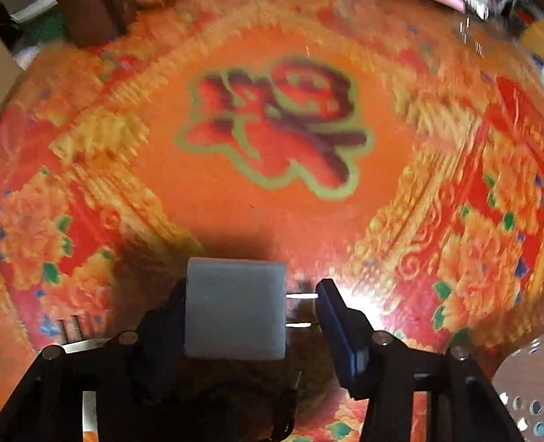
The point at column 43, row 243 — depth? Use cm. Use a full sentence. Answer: In camera coordinates, the point at column 43, row 243 has a depth of 16.7 cm.
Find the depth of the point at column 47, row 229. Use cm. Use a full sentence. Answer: From the lens, the point at column 47, row 229 is about 17.1 cm away.
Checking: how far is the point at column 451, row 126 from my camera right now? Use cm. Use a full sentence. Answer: The estimated depth of the point at column 451, row 126 from the camera is 21.2 cm.
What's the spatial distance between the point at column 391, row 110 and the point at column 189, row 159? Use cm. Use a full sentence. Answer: The Euclidean distance from the point at column 391, row 110 to the point at column 189, row 159 measures 17.6 cm.
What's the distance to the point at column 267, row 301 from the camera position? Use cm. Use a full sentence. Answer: The point at column 267, row 301 is at a depth of 12.1 cm.
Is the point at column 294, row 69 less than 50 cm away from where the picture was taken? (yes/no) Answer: Yes
